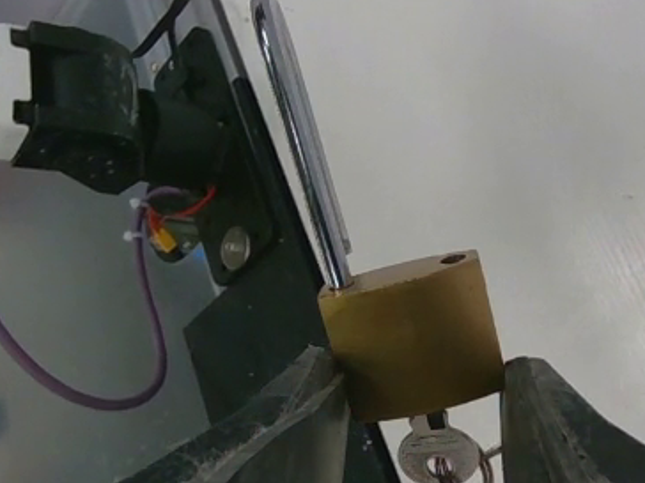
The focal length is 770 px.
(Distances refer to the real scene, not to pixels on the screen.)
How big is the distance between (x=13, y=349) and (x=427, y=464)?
476 millimetres

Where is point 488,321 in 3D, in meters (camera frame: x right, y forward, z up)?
(0.031, 0.138, -0.015)

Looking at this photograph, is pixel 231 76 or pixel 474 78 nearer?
pixel 474 78

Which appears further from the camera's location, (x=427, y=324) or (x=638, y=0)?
(x=638, y=0)

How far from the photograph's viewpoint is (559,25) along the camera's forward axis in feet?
1.254

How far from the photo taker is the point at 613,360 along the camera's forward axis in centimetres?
34.1

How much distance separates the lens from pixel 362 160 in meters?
0.478

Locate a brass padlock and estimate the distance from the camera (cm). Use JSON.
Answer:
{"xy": [411, 331], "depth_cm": 13.6}

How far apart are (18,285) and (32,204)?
0.271 ft

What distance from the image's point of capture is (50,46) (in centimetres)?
47.1

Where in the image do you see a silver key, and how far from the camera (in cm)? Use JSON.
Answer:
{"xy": [435, 453], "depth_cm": 15.2}

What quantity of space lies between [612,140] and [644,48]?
4.5cm

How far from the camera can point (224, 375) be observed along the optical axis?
0.548 m

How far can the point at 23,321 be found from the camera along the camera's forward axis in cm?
79.4

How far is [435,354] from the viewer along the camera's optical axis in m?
0.136

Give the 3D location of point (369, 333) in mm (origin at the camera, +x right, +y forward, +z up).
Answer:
(9, 137, -17)

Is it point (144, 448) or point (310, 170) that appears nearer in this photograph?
point (310, 170)

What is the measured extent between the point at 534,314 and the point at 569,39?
0.462 feet

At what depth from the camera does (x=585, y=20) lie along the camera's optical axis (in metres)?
0.372
